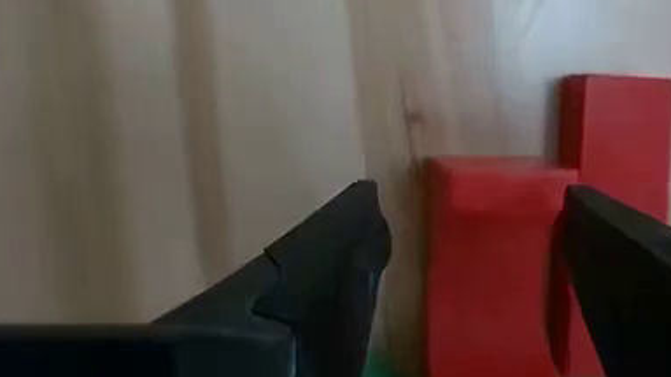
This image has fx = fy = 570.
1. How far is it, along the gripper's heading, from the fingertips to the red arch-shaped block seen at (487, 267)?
7 mm
